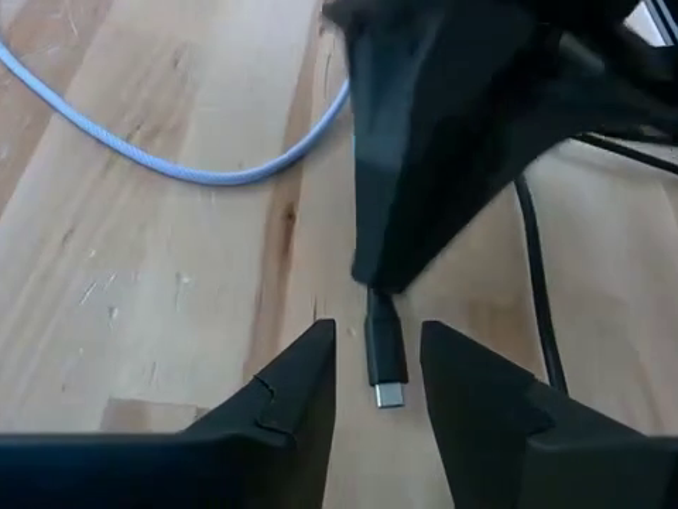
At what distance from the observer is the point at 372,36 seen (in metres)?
0.111

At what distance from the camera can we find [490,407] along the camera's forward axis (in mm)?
68

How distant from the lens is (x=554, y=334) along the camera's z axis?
0.170 m

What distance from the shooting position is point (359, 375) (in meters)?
0.143

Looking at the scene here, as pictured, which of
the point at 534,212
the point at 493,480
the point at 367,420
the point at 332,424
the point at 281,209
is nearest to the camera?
the point at 493,480

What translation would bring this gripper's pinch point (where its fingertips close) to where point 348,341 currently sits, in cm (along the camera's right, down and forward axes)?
(-0.7, 0.8, 3.8)

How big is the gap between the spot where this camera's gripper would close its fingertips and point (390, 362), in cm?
3.4

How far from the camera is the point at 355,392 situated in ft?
0.458

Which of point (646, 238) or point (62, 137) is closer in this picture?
point (62, 137)

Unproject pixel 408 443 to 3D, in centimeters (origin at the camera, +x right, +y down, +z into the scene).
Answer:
(2.1, 5.7, 13.6)

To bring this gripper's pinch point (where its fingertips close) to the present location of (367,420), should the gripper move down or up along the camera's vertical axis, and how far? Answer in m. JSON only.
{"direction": "down", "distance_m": 0.030}

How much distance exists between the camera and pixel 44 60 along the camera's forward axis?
6.70 inches

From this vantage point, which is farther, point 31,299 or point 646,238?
point 646,238

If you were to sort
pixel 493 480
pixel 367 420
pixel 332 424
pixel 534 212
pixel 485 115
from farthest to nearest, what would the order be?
pixel 534 212 → pixel 367 420 → pixel 485 115 → pixel 332 424 → pixel 493 480

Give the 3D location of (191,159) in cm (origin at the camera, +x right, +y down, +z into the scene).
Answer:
(-5.3, -3.4, 16.5)

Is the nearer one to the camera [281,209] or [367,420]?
[367,420]

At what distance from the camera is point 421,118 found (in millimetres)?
111

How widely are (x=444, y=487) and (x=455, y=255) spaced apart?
8.2cm

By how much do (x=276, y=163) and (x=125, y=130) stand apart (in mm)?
55

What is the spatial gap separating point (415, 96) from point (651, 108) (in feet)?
0.209

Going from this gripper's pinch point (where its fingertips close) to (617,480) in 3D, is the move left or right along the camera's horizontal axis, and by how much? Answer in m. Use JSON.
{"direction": "right", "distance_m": 0.017}

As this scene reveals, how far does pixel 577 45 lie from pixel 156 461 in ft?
0.412

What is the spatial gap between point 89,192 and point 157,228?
2.5 cm

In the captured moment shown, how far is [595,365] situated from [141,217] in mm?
169

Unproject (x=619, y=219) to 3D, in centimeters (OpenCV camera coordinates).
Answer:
(13.1, -1.6, 21.4)

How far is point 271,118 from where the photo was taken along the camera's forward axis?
0.186 meters

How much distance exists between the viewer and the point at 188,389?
0.127 m
